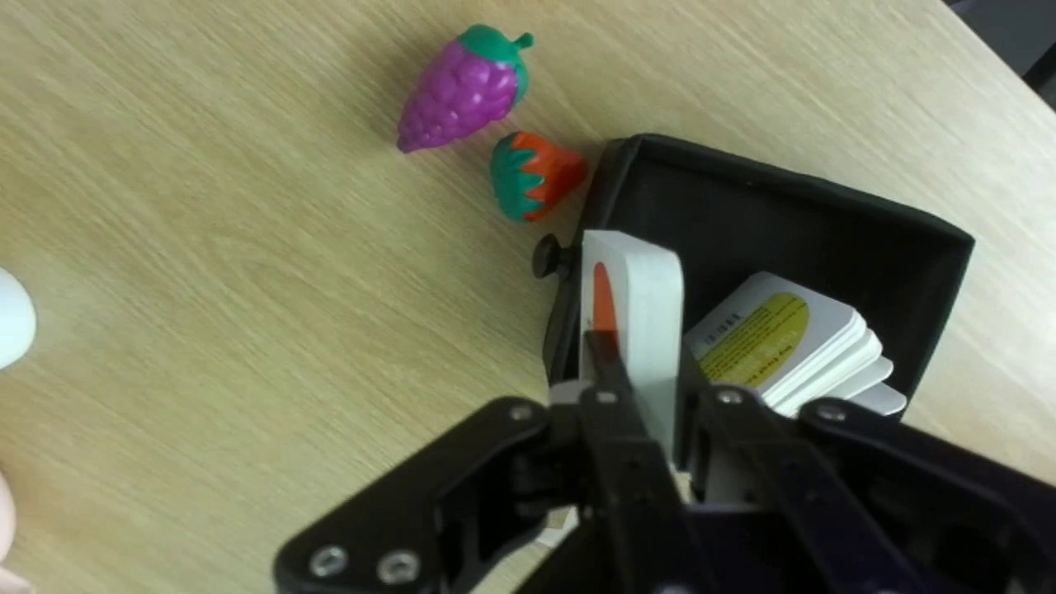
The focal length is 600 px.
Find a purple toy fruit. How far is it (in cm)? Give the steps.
Pixel: (474, 79)
Edge pixels: (419, 149), (509, 40)
Span in the image = √((509 - 419)² + (149 - 40)²) = 141 px
Physical span ≈ 6.9 cm
Depth = focal length · physical span / span in the image = 600 · 6.9 / 141 = 29.4 cm
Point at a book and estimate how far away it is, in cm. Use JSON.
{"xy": [782, 341], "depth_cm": 26.3}
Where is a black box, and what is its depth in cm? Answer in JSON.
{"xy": [749, 217], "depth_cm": 33.3}
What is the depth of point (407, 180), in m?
0.336
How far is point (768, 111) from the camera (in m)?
0.326
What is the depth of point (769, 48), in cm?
31.9
